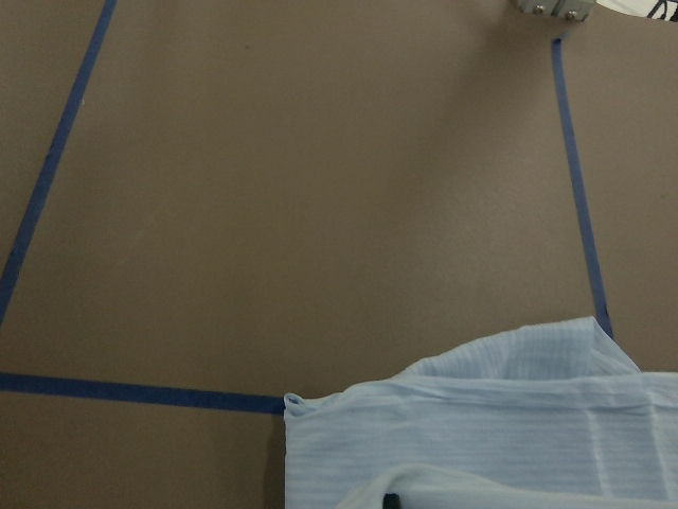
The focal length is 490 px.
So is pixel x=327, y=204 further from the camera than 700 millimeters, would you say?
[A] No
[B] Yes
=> A
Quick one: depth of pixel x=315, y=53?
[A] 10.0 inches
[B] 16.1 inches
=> B
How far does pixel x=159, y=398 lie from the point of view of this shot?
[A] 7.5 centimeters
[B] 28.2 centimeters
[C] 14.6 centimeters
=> B
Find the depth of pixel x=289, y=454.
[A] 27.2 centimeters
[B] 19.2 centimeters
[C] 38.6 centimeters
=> A
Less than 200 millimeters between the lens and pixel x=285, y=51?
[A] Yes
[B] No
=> B
